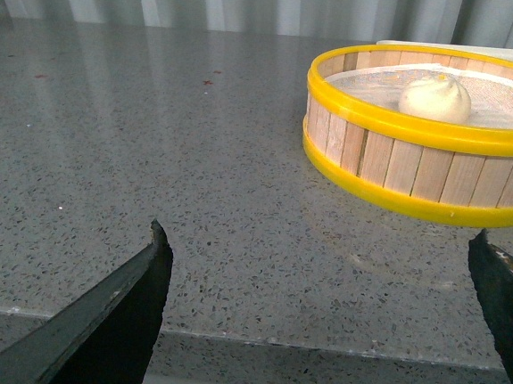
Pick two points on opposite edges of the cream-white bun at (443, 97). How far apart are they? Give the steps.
Physical span ≈ 5.3 cm
Edges: (403, 90), (470, 103)
Apparent span = sqrt((470 - 403)^2 + (103 - 90)^2) = 68 px
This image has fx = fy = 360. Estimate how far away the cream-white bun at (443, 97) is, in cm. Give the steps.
Distance = focal length * physical span / apparent span = 360 * 5.3 / 68 = 28.1 cm
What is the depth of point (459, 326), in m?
0.167
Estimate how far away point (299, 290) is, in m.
0.181
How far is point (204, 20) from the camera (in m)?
0.761
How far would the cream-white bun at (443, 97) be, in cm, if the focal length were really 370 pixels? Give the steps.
Distance = focal length * physical span / apparent span = 370 * 5.3 / 68 = 28.8 cm
